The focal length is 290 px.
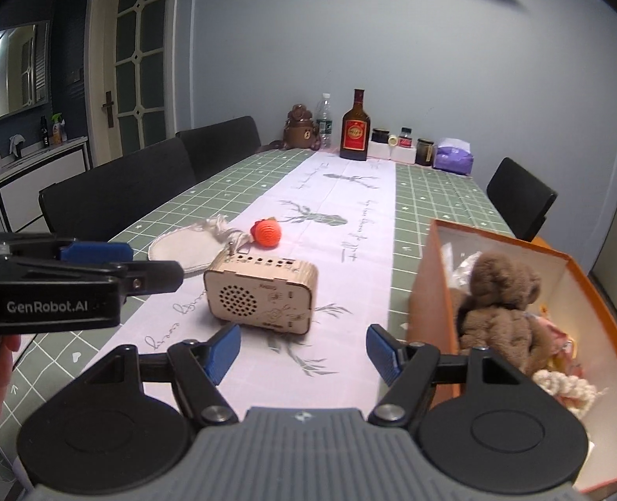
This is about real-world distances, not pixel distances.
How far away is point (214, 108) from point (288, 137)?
43.1 cm

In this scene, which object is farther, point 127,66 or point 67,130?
point 67,130

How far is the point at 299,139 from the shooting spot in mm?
1066

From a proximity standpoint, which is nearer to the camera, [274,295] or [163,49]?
[274,295]

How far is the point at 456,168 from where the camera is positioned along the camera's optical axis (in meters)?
0.961

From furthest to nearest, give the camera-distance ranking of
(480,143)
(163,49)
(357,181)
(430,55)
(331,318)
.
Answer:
(163,49), (480,143), (430,55), (357,181), (331,318)

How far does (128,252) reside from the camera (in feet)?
0.616

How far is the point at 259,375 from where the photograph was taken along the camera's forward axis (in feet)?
0.858

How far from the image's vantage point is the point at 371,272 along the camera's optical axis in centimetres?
42.0

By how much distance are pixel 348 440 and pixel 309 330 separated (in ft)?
0.858

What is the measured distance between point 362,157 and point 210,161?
50.3cm

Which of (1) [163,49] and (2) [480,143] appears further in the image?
(1) [163,49]

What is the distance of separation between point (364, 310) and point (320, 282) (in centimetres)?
7.4

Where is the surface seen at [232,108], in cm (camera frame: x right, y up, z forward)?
(-33.4, 63.1, 116.6)

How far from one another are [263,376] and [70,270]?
0.698 ft

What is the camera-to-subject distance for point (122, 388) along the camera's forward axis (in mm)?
56

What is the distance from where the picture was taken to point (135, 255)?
0.421 m

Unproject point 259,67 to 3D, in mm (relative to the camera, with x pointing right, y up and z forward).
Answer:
(-202, 767, 1043)

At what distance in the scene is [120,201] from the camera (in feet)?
1.676

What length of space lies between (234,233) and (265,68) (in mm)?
944

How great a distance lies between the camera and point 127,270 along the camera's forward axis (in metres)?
0.117

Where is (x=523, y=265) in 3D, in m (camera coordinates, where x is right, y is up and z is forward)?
(0.195, -0.012, 0.214)

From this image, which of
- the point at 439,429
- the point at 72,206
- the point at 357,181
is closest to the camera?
the point at 439,429
